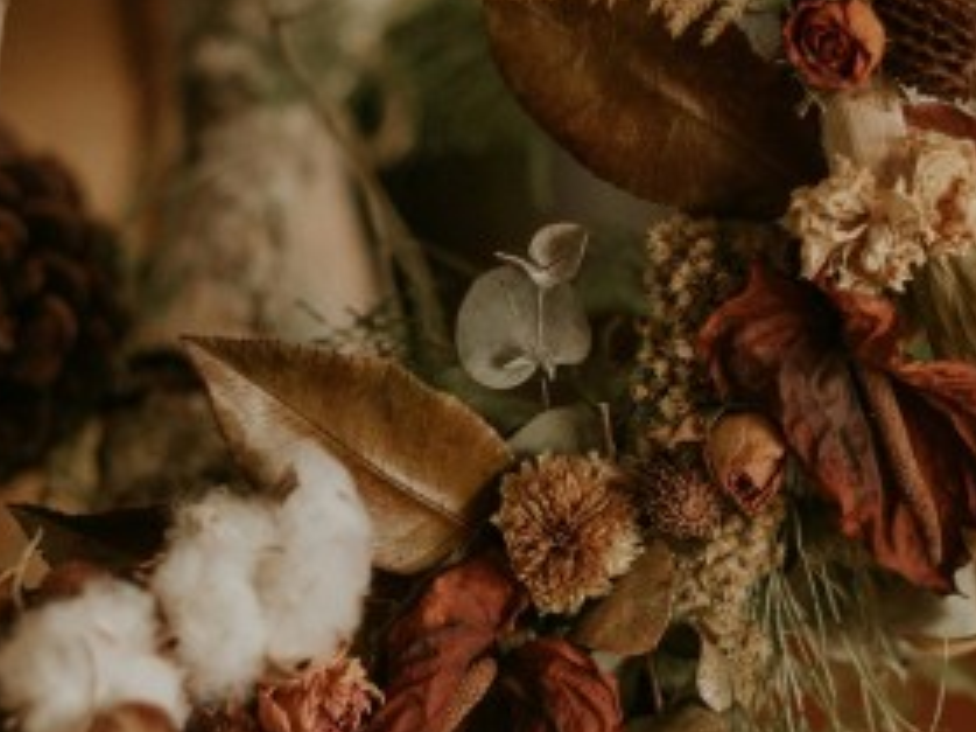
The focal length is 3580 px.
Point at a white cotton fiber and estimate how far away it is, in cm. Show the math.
Location: (264, 579)
Opposite edges: (187, 674), (351, 478)
Size in the image = √((351 - 187)² + (674 - 478)²) = 256 px
Physical size ≈ 5.3 cm
Depth = focal length · physical size / size in the image = 3580 · 5.3 / 256 = 74.1 cm
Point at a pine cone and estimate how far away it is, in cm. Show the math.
Location: (33, 316)
Opposite edges: (15, 474), (47, 159)
Size in the image = √((47 - 15)² + (474 - 159)²) = 317 px
Physical size ≈ 8.2 cm
Depth = focal length · physical size / size in the image = 3580 · 8.2 / 317 = 92.6 cm
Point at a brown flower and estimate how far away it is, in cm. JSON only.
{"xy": [474, 723], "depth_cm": 77.2}
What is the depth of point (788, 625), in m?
0.810
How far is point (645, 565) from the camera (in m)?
0.782
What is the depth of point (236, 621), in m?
0.732
